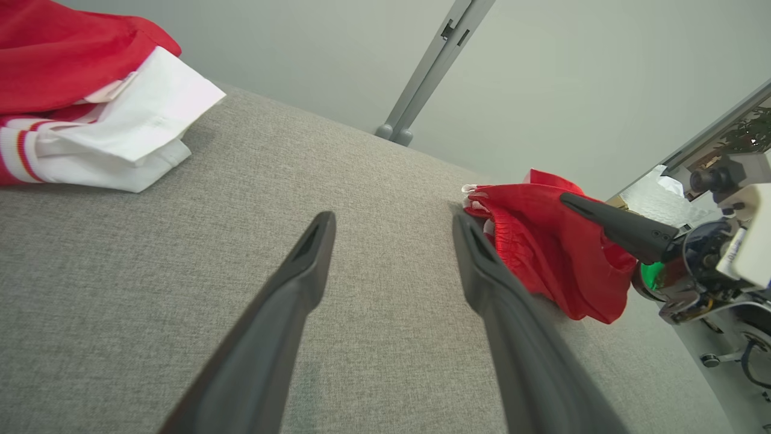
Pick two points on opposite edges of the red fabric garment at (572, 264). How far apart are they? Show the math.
Real span ≈ 15.8 cm
Edges: (510, 184), (615, 319)
Span in pixels = √((615 − 510)² + (319 − 184)²) = 171 px
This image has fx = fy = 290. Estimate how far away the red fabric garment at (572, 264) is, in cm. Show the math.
Distance from the camera = focal length × real span / span in pixels = 290 × 15.8 / 171 = 26.8 cm
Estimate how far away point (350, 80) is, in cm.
55.0
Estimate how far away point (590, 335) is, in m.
0.30
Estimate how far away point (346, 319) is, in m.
0.19
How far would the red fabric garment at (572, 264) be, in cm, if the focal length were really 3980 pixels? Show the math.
Distance from the camera = focal length × real span / span in pixels = 3980 × 15.8 / 171 = 367.7 cm
